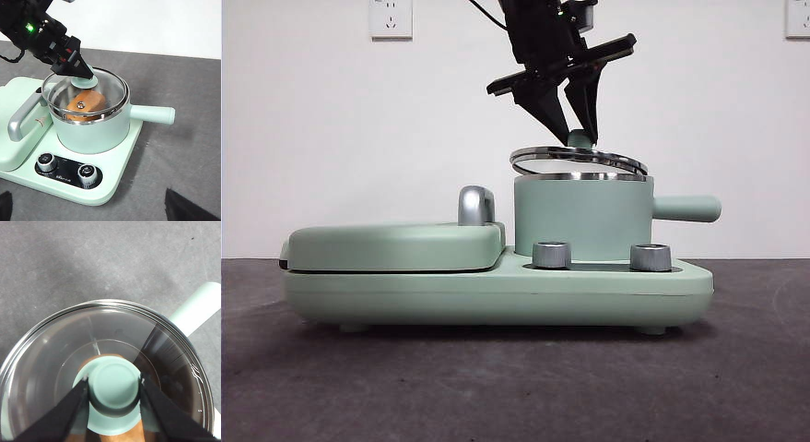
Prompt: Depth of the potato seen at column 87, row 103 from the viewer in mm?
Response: 475 millimeters

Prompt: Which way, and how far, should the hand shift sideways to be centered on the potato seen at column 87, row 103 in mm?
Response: Left: 2 millimeters

